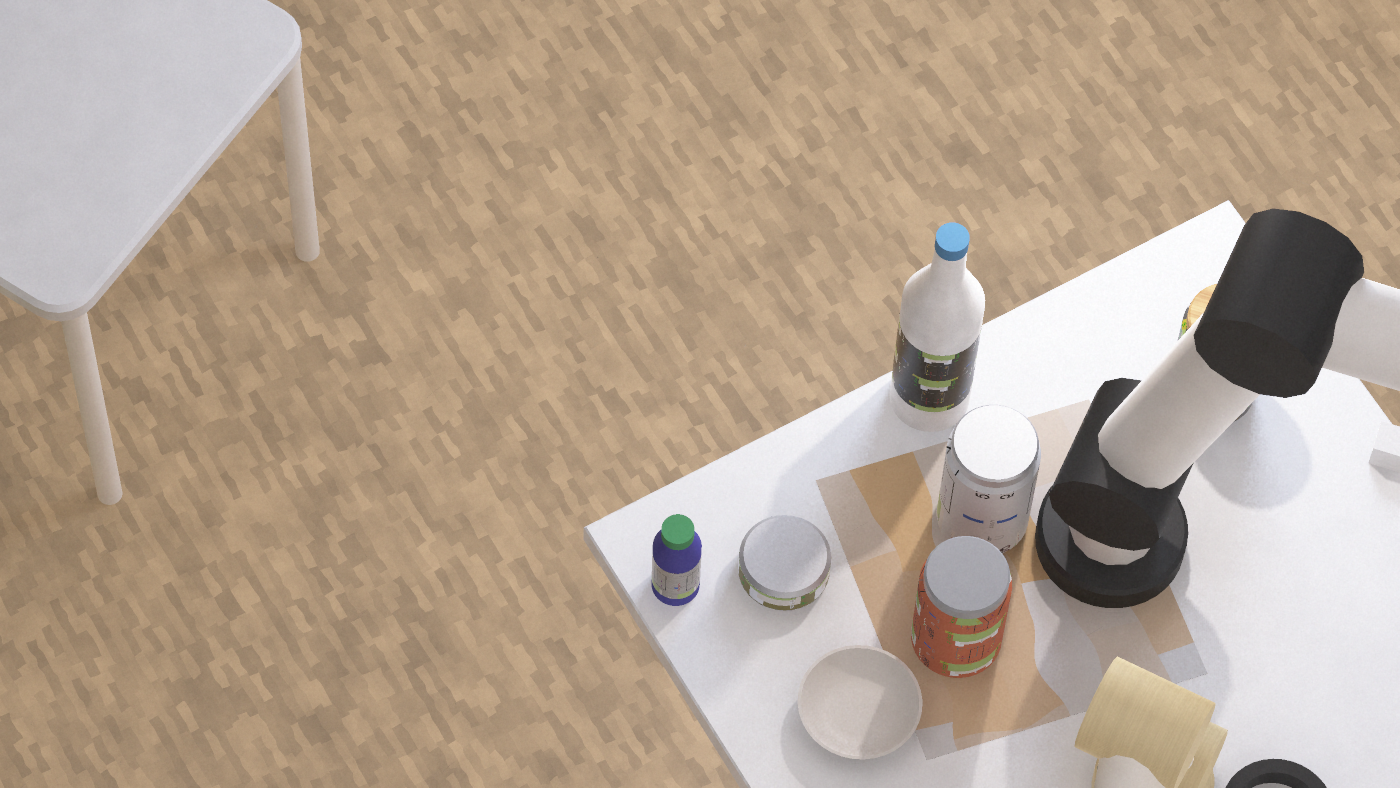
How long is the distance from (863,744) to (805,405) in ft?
3.61

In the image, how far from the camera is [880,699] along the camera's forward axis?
412.8 centimetres

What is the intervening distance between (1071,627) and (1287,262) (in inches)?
23.40

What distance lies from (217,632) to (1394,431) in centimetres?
143.2

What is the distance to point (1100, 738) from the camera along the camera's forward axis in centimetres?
370.2

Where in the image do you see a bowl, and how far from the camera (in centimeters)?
(859, 702), 412.6 centimeters

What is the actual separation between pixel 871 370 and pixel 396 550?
1.922 ft

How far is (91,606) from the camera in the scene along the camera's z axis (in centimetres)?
502.3

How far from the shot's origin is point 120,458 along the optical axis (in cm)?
511.0

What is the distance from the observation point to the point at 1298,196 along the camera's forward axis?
5.31m

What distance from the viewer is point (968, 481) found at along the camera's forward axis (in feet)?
13.41

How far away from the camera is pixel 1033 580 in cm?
419.2

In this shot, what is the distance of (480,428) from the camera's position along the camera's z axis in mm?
5139

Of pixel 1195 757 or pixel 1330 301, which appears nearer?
pixel 1330 301

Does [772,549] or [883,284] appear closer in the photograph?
[772,549]

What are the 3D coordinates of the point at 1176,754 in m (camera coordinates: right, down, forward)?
(0.388, 0.293, 3.682)

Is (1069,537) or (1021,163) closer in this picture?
(1069,537)

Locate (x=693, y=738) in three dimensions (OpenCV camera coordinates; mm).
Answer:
(-7, 378, 4965)
